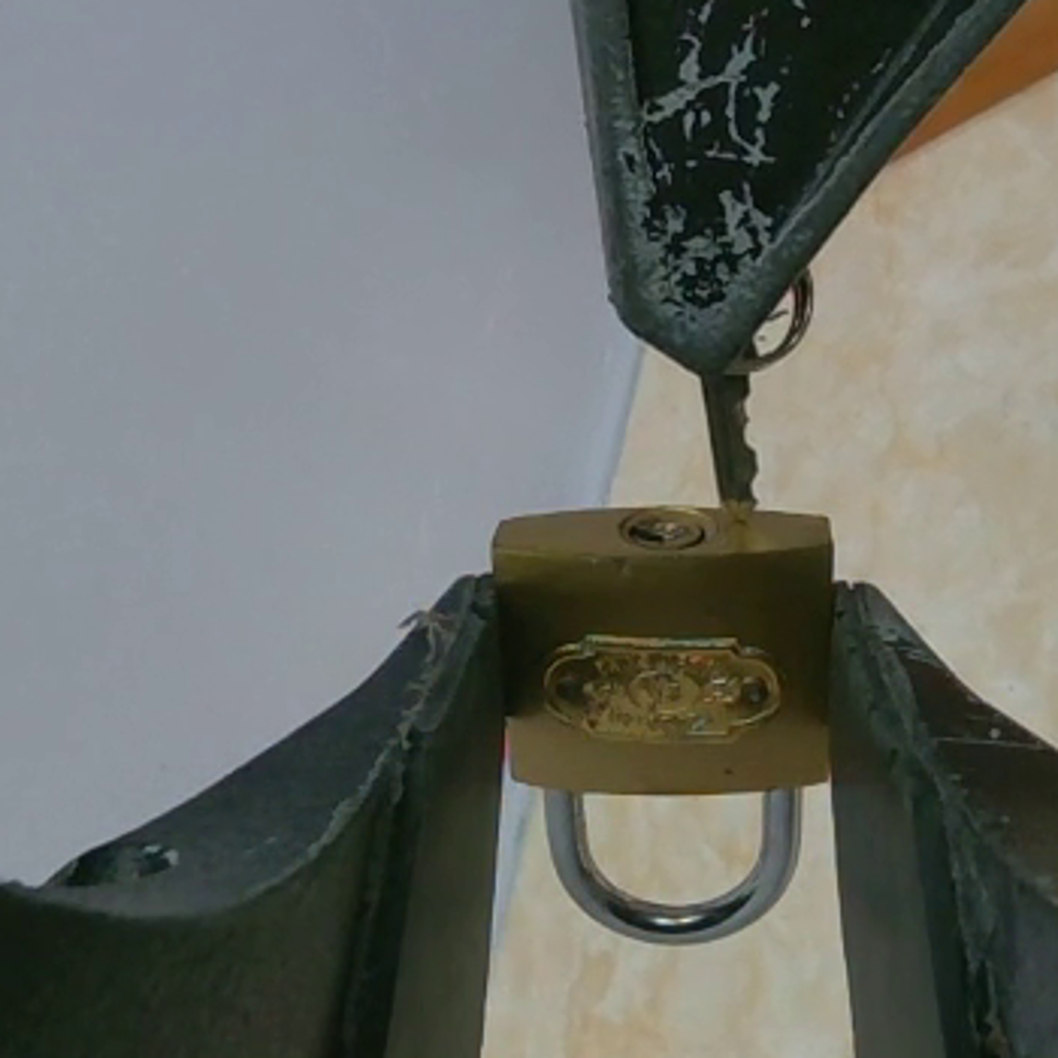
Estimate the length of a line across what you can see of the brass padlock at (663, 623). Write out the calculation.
Actual size ≈ 3.1 cm
Edge pixels: (663, 509), (663, 793)
Apparent size = 793 − 509 = 284 px
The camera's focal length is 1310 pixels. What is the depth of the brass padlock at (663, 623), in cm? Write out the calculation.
Distance from the camera = focal length × actual size / apparent size = 1310 × 3.1 / 284 = 14.3 cm
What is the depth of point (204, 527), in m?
0.646
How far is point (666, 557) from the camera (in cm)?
13.6
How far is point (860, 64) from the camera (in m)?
0.121
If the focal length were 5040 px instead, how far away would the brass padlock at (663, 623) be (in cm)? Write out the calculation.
Distance from the camera = focal length × actual size / apparent size = 5040 × 3.1 / 284 = 55.0 cm
